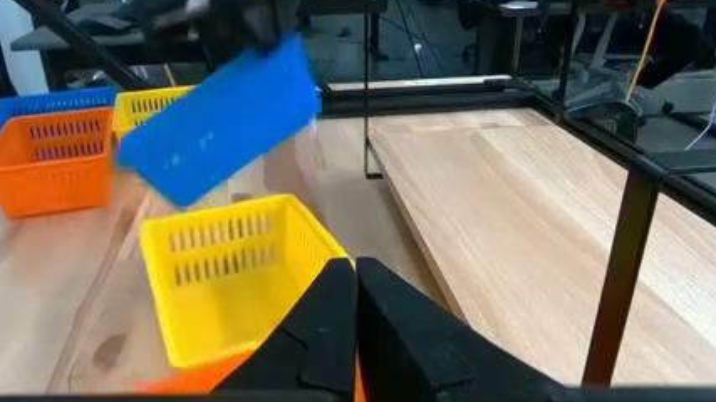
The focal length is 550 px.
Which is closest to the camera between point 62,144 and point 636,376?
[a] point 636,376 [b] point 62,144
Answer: [a] point 636,376
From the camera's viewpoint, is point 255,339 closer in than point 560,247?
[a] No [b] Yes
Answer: [b] Yes
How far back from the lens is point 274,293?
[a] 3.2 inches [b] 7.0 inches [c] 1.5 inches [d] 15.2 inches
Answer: [d] 15.2 inches
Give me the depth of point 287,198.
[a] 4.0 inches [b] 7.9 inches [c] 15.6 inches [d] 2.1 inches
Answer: [c] 15.6 inches
